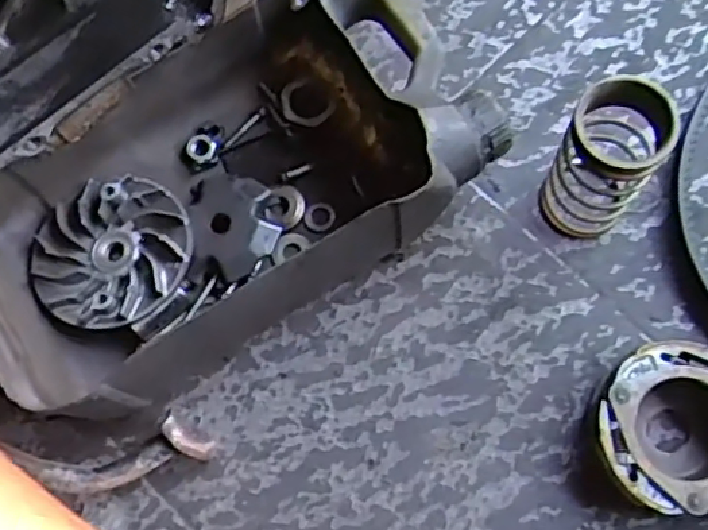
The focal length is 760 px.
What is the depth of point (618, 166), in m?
0.453
